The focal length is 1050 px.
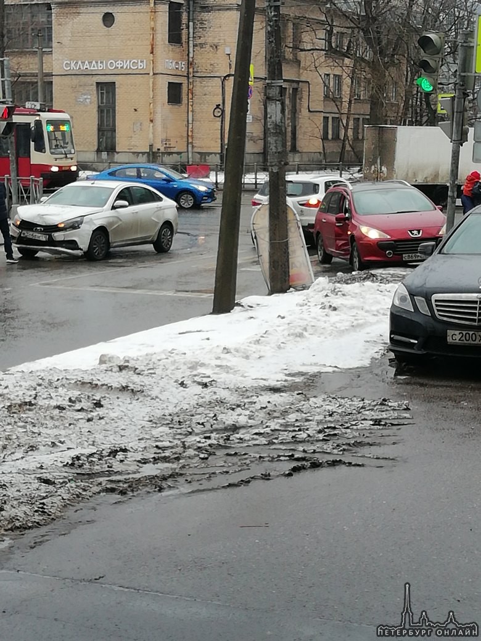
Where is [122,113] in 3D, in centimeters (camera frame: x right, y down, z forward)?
(-609, -1070, 5391)

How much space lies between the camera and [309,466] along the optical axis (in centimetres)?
671

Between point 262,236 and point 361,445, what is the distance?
8.52 metres

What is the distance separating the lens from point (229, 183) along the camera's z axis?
1327 centimetres

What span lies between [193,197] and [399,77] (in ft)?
65.4

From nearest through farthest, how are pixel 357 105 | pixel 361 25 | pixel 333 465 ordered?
pixel 333 465 → pixel 361 25 → pixel 357 105

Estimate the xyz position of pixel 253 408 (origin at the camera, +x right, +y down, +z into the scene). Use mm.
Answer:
(99, 691, 8164)

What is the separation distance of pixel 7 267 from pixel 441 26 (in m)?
33.7

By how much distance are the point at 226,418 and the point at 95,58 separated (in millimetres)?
49575

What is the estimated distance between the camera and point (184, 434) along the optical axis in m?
7.43

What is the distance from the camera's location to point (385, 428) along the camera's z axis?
7.71 metres

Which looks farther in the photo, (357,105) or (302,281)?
(357,105)

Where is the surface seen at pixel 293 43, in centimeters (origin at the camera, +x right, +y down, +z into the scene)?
(298, -1548, 5838)

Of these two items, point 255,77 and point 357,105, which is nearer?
point 255,77

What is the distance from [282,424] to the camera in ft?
25.4

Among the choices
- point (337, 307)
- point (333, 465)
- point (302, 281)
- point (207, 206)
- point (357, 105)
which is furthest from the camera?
point (357, 105)

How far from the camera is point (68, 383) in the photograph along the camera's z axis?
8891 millimetres

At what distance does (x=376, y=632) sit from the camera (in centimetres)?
418

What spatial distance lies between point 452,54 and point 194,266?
7.28m

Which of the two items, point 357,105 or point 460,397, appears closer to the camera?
point 460,397

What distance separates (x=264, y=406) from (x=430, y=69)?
28.5ft

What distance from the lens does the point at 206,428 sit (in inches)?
299

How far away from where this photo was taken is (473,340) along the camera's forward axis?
9102 millimetres
